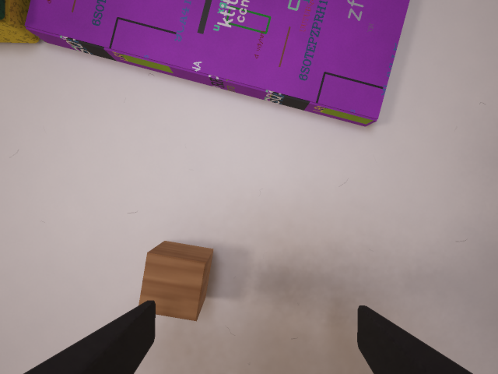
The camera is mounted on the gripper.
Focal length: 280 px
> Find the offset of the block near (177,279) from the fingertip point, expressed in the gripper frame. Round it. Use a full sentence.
The end effector reaches the block near (177,279) with its fingertips after moving 4 centimeters left, 1 centimeter up and 2 centimeters forward.
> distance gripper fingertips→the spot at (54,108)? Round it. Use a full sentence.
From the fingertips, the distance to the spot at (54,108) comes to 17 centimeters.
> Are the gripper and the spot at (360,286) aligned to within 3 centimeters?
No.
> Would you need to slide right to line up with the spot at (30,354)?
No.
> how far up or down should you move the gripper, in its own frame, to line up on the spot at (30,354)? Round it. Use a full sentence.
To bring the jaws onto the spot at (30,354) vertically in the wrist view, the gripper should travel 5 centimeters down.
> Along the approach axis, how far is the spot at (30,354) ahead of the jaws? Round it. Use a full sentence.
Only counting the approach direction, the spot at (30,354) is forward of the fingertip plane by 5 centimeters.
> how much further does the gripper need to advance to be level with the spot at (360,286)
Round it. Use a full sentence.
The gripper's remaining advance to be level with the spot at (360,286) is 6 centimeters.
